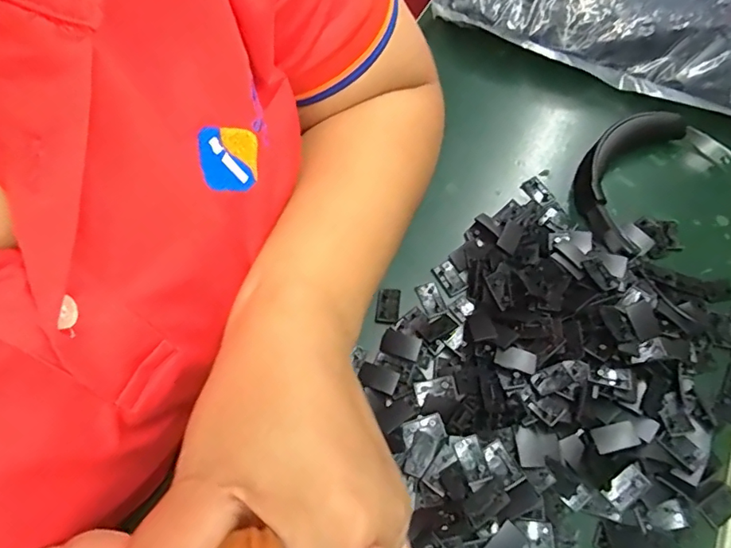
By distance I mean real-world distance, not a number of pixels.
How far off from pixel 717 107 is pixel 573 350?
0.280 meters

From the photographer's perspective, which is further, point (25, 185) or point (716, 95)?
point (716, 95)

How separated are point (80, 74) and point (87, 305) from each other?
7.7cm

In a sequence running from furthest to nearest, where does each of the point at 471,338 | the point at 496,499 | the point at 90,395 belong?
the point at 471,338 → the point at 496,499 → the point at 90,395

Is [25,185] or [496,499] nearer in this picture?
[25,185]

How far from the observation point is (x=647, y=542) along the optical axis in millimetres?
302

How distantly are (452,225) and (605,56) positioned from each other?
0.721 feet

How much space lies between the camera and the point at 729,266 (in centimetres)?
38.9

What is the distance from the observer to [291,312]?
18.6cm

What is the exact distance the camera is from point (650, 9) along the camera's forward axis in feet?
1.365

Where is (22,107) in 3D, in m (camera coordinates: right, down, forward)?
(-0.095, -0.046, 0.138)

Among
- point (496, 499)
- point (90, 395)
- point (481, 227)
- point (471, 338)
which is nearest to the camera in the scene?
point (90, 395)

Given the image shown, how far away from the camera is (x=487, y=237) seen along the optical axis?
378 mm

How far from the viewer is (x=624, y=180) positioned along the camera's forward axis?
1.383ft

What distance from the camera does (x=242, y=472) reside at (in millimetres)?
146

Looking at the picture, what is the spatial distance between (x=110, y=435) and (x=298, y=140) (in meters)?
0.152

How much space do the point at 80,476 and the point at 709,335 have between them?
382 millimetres

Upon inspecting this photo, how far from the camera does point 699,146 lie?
42.8cm

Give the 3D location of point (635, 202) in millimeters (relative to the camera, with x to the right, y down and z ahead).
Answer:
(219, -59, 410)

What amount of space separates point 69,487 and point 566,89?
0.476 m

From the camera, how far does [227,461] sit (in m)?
0.150

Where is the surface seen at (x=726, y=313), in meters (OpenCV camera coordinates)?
(0.262, 0.029, 0.369)
